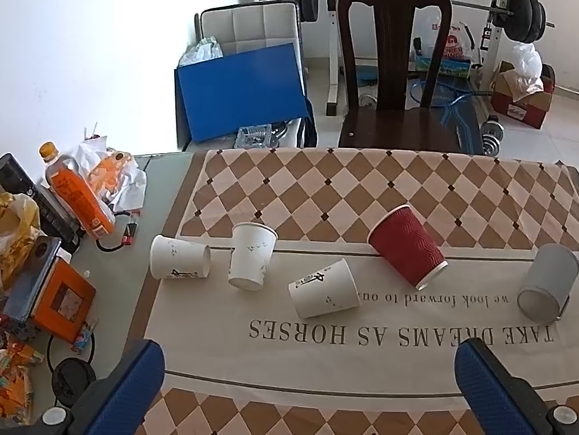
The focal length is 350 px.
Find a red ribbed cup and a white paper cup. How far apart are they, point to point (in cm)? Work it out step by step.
Red ribbed cup: at (406, 245), depth ≈ 50.1 cm
White paper cup: at (179, 258), depth ≈ 53.3 cm
Offset in the image plane ≈ 35.0 cm
Depth offset = 53.3 - 50.1 = 3.2 cm
Straight-line distance = sqrt(offset in the image plane^2 + depth offset^2) = sqrt(35.0^2 + 3.2^2) = 35.1 cm
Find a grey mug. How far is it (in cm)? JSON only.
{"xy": [549, 279], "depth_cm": 43.4}
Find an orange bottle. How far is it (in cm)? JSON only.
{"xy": [77, 199], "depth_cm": 54.1}
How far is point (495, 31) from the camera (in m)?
1.652
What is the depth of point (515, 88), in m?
1.727
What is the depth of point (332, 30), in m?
1.908
